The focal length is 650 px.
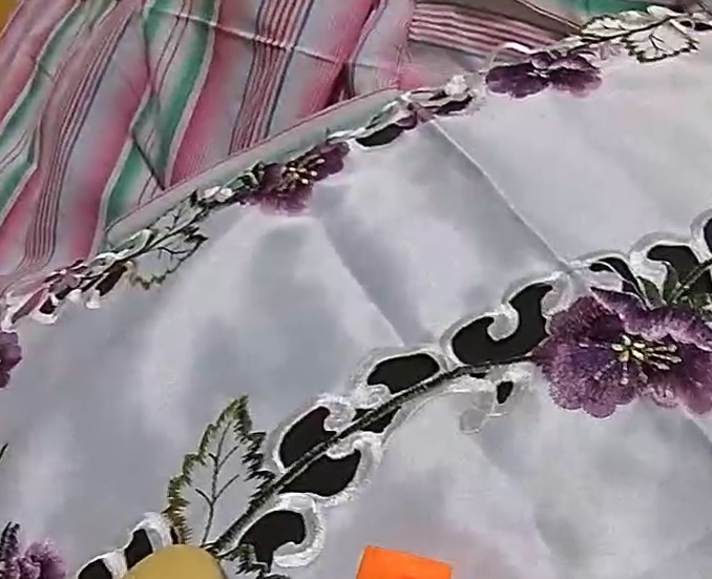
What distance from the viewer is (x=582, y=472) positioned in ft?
0.522

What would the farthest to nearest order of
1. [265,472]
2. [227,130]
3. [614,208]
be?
[227,130] > [614,208] > [265,472]

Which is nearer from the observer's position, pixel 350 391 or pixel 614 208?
pixel 350 391

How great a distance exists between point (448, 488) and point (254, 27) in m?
0.350

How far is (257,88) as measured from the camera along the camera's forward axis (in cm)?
42.2

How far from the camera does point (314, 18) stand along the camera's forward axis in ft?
1.307

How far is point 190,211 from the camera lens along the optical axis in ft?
1.108

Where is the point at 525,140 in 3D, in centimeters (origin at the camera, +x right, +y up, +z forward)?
(7.2, 6.9, 27.5)

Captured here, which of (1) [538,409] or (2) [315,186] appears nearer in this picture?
(1) [538,409]

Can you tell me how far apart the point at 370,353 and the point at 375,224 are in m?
0.069

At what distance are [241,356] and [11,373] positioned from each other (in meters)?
0.141

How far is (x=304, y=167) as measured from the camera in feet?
1.035

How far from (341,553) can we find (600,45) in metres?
0.298

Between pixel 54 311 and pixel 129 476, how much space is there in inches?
5.33

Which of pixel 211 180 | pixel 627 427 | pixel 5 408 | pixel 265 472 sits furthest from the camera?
pixel 211 180

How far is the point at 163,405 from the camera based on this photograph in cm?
23.5

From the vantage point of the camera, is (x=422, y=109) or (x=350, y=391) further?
(x=422, y=109)

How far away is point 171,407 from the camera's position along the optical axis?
0.764 feet

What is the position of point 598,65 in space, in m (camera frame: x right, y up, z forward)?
(0.120, 0.124, 0.308)

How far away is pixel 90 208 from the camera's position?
1.607 feet

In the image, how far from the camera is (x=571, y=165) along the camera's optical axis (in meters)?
0.254

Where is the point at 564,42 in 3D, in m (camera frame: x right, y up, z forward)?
(0.112, 0.148, 0.339)

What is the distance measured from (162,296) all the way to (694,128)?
9.59 inches
